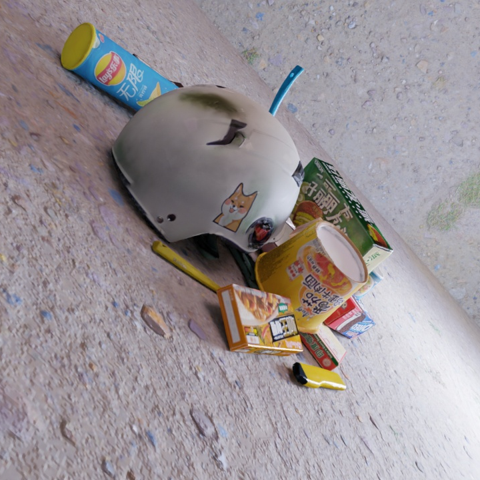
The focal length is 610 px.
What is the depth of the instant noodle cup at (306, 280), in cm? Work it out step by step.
Edges: (266, 292), (337, 227)
Actual size parallel to the image plane ≈ 13.7 cm
Apparent size = √((337 - 266)² + (292 - 227)²) = 96 px
Distance from the camera = focal length × actual size / apparent size = 610 × 13.7 / 96 = 87.1 cm
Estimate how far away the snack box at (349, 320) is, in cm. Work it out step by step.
Edges: (330, 329), (360, 304)
Actual size parallel to the image plane ≈ 6.5 cm
Apparent size = √((360 - 330)² + (329 - 304)²) = 39 px
Distance from the camera = focal length × actual size / apparent size = 610 × 6.5 / 39 = 101.7 cm
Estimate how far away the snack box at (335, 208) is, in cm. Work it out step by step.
Edges: (304, 166), (376, 267)
Actual size parallel to the image plane ≈ 22.7 cm
Apparent size = √((376 - 304)² + (267 - 166)²) = 124 px
Distance from the camera = focal length × actual size / apparent size = 610 × 22.7 / 124 = 111.7 cm
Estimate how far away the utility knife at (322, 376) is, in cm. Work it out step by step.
Edges: (292, 372), (345, 384)
Actual size parallel to the image plane ≈ 7.3 cm
Apparent size = √((345 - 292)² + (384 - 372)²) = 54 px
Distance from the camera = focal length × actual size / apparent size = 610 × 7.3 / 54 = 82.5 cm
